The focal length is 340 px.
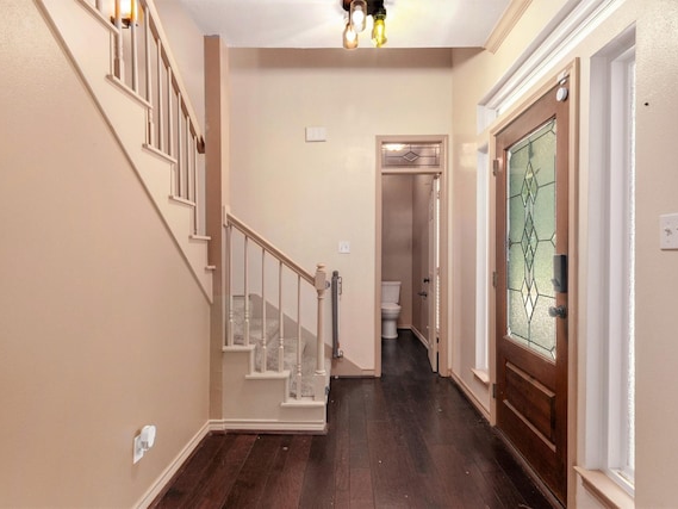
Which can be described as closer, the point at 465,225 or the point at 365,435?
the point at 365,435

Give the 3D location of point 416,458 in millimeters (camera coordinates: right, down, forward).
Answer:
(422, 1116, 1900)

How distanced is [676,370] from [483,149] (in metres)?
1.84

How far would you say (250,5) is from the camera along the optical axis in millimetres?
1893

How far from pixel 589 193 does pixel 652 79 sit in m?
0.43

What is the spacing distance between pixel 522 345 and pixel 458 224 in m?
1.31

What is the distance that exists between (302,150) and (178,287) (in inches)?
70.9

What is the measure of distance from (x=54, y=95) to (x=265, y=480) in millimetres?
1798

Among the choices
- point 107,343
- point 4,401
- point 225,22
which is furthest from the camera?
point 225,22

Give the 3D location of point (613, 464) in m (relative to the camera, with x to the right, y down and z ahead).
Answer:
(1.08, 0.83, 1.38)

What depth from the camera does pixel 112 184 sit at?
1242 mm

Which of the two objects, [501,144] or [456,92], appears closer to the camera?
[501,144]

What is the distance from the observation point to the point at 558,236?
1595mm

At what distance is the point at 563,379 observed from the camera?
1.55 meters

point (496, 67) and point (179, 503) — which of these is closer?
point (179, 503)

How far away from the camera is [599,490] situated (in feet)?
4.31

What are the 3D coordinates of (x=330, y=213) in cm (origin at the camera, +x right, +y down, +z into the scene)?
(-8, -36, 310)

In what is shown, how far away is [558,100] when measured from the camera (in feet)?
5.17

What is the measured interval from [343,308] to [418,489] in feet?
5.39

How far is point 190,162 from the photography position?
200 cm

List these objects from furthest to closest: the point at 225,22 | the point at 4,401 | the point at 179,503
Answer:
the point at 225,22 > the point at 179,503 > the point at 4,401

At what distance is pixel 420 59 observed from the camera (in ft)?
10.2

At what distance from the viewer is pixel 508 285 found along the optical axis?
2.11m
